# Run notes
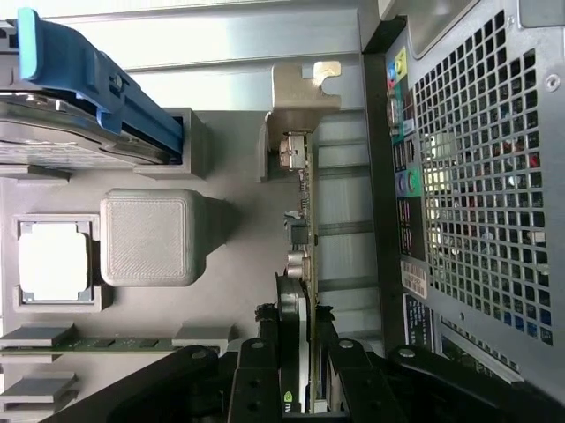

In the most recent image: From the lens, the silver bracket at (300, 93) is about 123 millimetres away.
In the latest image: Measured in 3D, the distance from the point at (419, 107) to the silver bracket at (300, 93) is 94 millimetres.
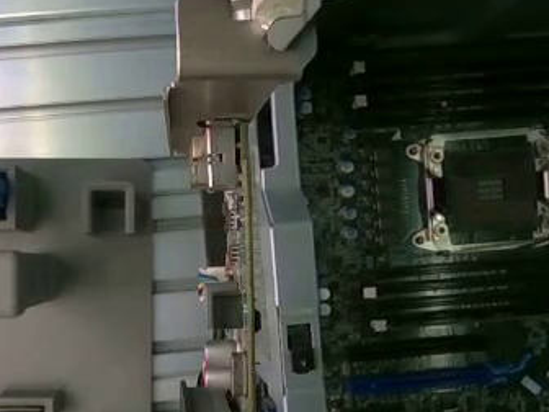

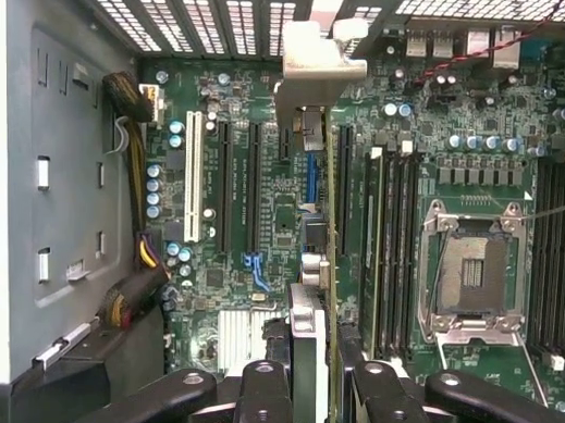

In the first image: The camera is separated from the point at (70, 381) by 234 millimetres.
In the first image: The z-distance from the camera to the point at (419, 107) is 187 millimetres.
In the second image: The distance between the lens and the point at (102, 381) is 395 millimetres.
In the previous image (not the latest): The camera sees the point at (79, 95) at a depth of 413 millimetres.
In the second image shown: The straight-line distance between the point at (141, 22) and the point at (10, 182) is 138 millimetres.
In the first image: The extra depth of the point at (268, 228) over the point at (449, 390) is 153 millimetres.
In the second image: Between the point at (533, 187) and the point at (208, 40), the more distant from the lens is the point at (533, 187).
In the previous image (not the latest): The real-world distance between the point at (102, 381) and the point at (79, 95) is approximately 186 millimetres.
